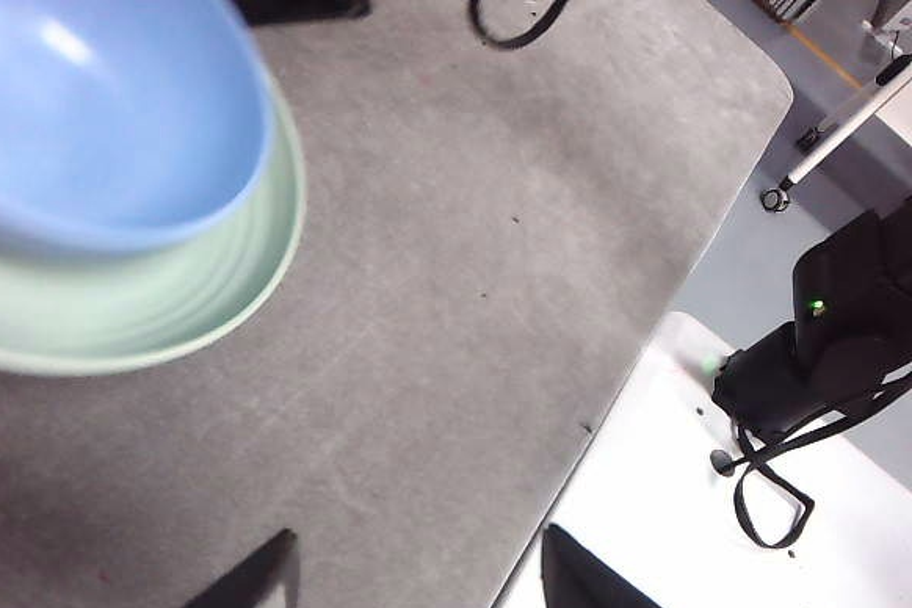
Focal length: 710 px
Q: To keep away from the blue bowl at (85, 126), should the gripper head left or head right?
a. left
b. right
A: b
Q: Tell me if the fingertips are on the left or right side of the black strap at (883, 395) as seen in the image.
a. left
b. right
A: a
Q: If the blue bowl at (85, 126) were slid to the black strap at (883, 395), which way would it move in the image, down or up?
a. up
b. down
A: b
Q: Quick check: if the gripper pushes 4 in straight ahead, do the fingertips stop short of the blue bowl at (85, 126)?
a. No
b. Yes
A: b
